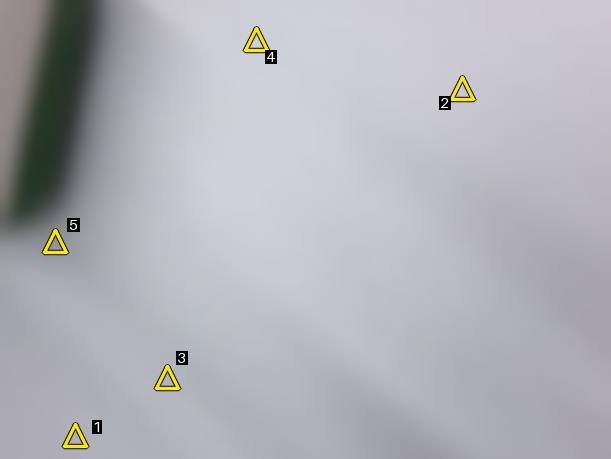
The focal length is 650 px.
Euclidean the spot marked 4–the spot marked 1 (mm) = 163
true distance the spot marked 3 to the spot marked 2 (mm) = 141
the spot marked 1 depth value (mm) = 249
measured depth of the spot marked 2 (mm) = 198
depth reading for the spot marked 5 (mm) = 247
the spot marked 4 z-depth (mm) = 217
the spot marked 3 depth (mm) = 235
